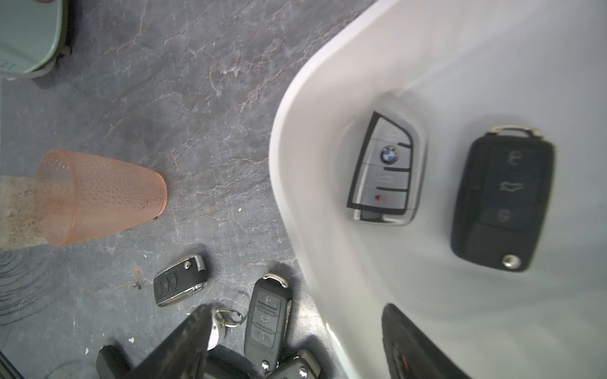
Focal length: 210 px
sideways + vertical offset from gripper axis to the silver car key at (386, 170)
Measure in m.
0.053 m to the right, 0.040 m up
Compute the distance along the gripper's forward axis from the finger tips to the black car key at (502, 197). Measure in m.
0.033 m
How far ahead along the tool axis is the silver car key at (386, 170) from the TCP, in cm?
5.8 cm
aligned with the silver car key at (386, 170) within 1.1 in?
no
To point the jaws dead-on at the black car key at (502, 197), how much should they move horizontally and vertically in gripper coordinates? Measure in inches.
4.1 in to the right, 1.4 in up
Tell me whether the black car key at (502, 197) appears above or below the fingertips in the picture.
above
